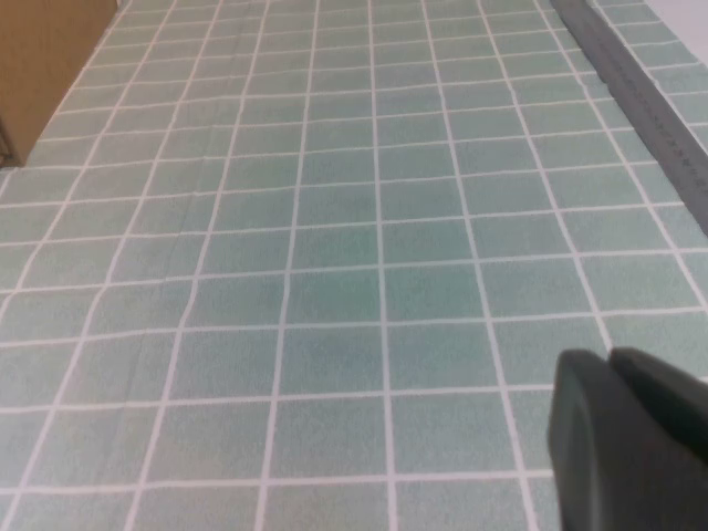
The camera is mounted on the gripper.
From the point at (550, 219), how far is the point at (620, 19)? In cm, please. Leave out the unit.
28.0
Could you estimate how far the point at (94, 261) is from the camera? In cm, please. Leave out the unit.
36.8
Checking: how far is the point at (637, 441) from my camera right now? In cm, please. Leave out the unit.
6.8
So how far away from us is the point at (620, 19) in this picture? In cm, please. Leave out the unit.
54.6
Distance from camera to the point at (474, 430): does it exceed 10 centimetres?
yes
Say the depth of the point at (550, 219). In cm, please. Leave out the unit.
36.1
